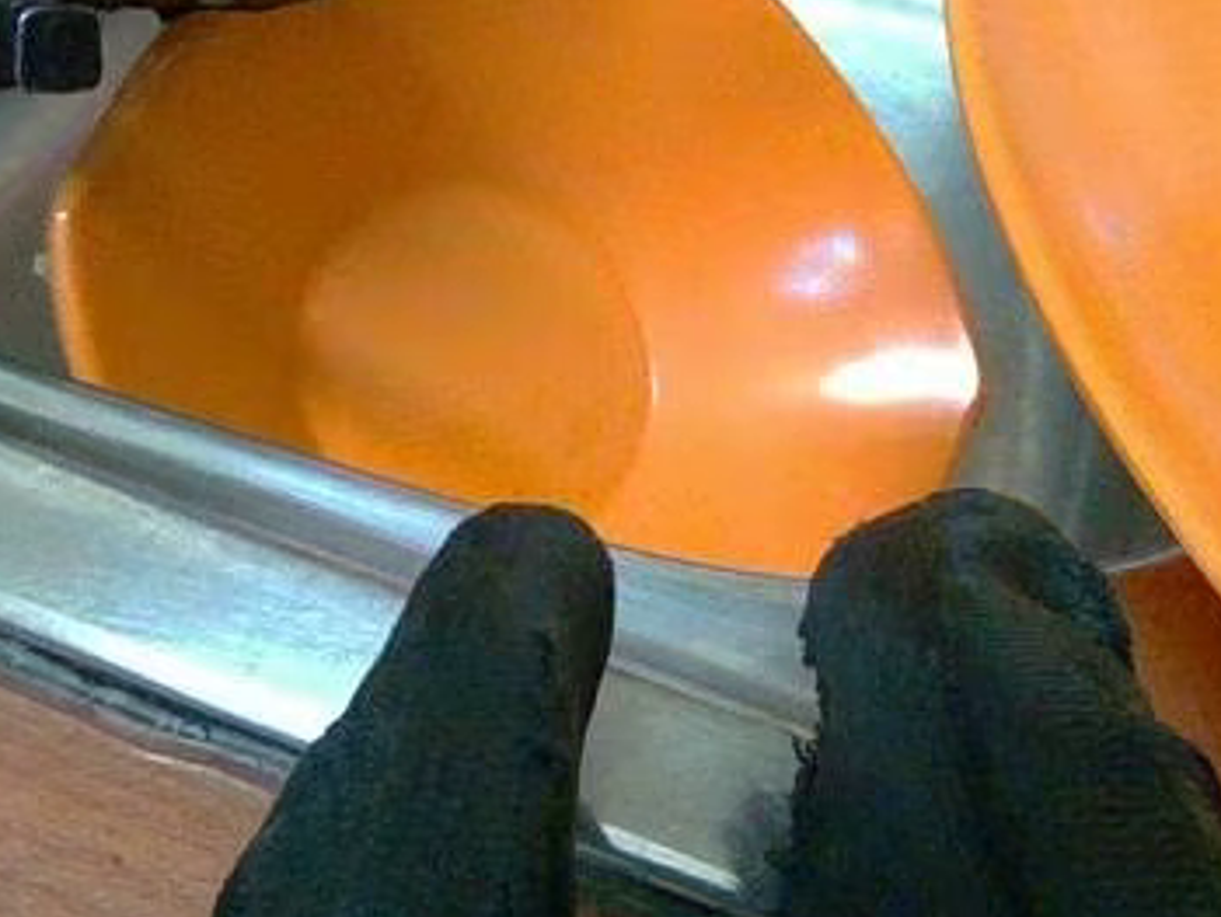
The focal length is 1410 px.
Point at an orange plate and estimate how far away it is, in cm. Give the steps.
Pixel: (521, 221)
Edge pixels: (152, 55), (958, 305)
Size in the image = √((958 − 152)² + (305 − 55)²) = 844 px
Actual size ≈ 18.1 cm
Distance = focal length × actual size / size in the image = 1410 × 18.1 / 844 = 30.2 cm
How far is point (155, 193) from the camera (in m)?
0.27
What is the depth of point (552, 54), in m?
0.32
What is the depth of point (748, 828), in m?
0.12
